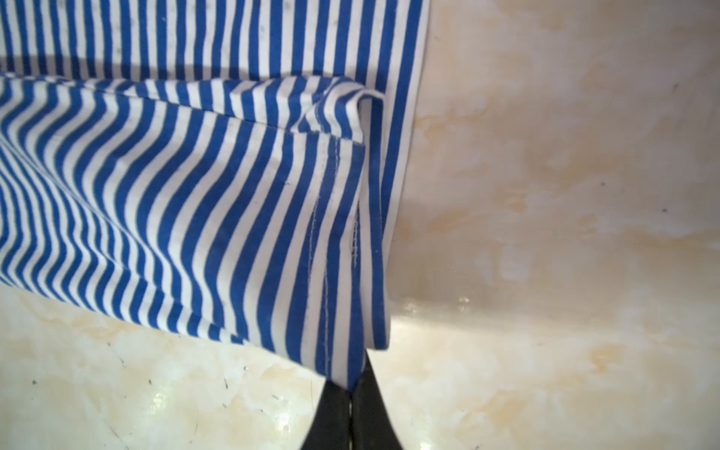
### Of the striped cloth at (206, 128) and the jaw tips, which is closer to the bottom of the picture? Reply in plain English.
The jaw tips are closer to the bottom edge than the striped cloth at (206, 128).

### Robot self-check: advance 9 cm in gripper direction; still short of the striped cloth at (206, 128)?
no

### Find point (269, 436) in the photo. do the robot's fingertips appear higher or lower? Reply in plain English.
The robot's fingertips are higher in the photo.

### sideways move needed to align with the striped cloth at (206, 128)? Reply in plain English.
Measured left/right from the fingertips, the striped cloth at (206, 128) sits 5.9 cm to the left.

